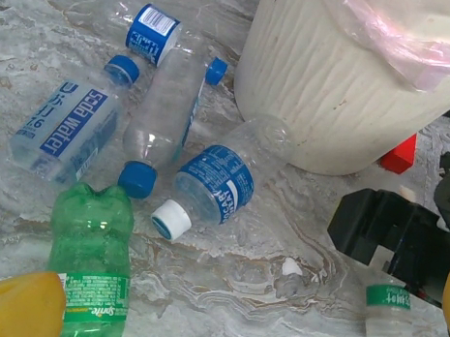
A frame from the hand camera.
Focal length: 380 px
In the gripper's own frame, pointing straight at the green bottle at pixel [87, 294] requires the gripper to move down.
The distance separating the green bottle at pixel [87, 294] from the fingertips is 8.0in.
